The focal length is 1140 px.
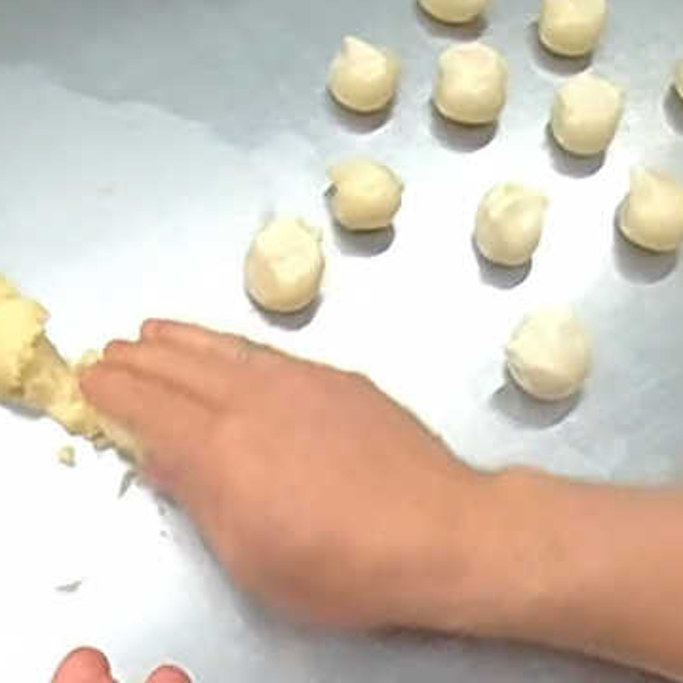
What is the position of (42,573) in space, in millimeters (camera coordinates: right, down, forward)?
(-113, 88, 438)

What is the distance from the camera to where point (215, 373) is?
416 mm

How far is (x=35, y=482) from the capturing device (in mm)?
453

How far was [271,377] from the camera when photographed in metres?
0.402

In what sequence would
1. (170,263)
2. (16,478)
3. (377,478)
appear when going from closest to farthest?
(377,478)
(16,478)
(170,263)

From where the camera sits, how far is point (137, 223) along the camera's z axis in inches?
20.00

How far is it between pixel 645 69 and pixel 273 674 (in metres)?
0.344

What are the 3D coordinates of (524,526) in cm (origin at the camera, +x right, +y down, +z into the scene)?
(5.9, 6.0, 36.8)

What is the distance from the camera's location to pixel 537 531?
0.366 meters

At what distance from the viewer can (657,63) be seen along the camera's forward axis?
1.849 ft

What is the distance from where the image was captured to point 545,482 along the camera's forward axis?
37.8cm

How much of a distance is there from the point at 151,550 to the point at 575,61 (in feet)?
1.042

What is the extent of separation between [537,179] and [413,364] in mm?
121

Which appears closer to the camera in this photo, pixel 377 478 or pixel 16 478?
pixel 377 478

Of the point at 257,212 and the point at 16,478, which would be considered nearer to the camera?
the point at 16,478

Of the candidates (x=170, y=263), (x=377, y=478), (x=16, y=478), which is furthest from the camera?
(x=170, y=263)

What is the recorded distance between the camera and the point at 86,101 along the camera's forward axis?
53.4 cm

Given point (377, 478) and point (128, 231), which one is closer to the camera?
point (377, 478)

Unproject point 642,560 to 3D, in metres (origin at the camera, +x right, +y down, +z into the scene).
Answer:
(0.094, 0.068, 0.355)

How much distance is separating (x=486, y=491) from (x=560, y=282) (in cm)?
15.8

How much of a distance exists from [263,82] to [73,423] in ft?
0.629

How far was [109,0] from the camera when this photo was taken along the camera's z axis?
22.01 inches

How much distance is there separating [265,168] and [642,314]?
18.1cm
